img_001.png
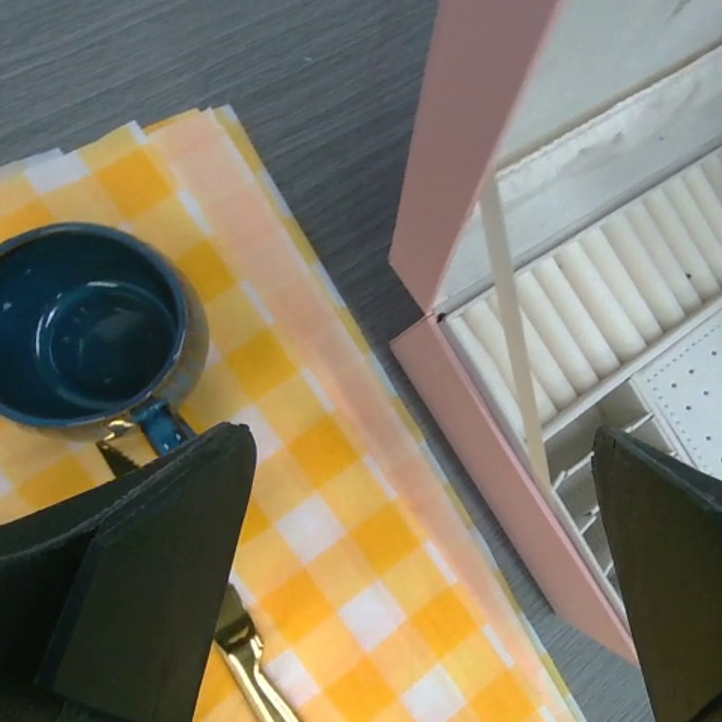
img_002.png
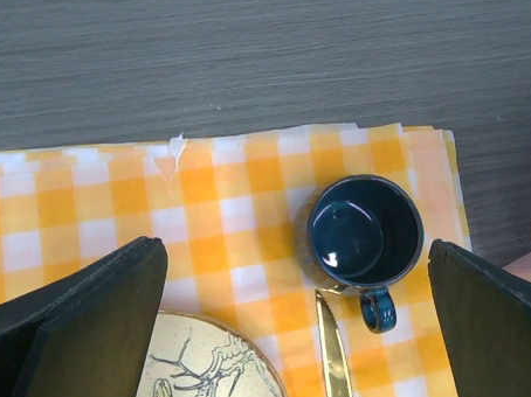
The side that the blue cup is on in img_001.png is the left.
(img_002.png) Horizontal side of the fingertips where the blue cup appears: right
